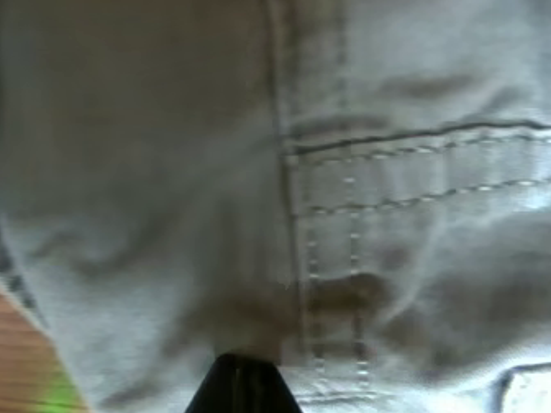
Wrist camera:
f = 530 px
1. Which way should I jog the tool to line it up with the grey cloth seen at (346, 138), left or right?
right
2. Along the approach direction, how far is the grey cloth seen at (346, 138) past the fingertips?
0.5 in
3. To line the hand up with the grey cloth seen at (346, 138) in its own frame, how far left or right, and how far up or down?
right 0.7 in; up 1.6 in
